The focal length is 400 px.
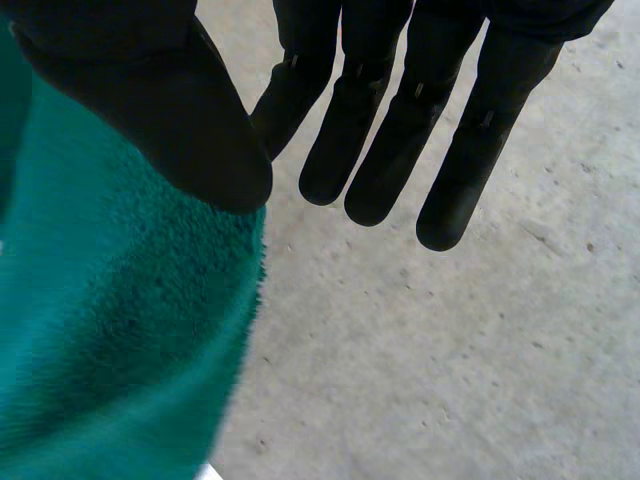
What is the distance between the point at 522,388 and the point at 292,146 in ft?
1.593

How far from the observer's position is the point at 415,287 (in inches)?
22.49

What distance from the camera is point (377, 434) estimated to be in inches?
21.62

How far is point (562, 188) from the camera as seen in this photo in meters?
0.556

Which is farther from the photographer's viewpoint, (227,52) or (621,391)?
(227,52)

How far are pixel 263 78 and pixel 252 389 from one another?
1.663 ft

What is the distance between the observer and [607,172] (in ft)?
1.798

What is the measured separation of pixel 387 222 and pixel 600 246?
291mm

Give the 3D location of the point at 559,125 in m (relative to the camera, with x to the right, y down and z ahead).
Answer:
(0.354, -0.162, 0.570)

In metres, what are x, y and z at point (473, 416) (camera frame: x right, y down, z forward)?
(0.213, 0.244, 0.532)

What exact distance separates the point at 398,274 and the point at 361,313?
0.079m

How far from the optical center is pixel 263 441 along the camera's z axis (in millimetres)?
574

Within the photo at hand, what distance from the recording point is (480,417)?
20.86 inches

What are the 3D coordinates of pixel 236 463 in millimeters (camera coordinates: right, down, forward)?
(-117, 333, 575)

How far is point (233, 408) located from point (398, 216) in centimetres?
38.0

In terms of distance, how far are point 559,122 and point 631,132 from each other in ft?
0.308

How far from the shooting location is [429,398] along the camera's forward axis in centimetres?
54.5

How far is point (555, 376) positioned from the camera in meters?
0.521

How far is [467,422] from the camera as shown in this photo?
1.744 feet
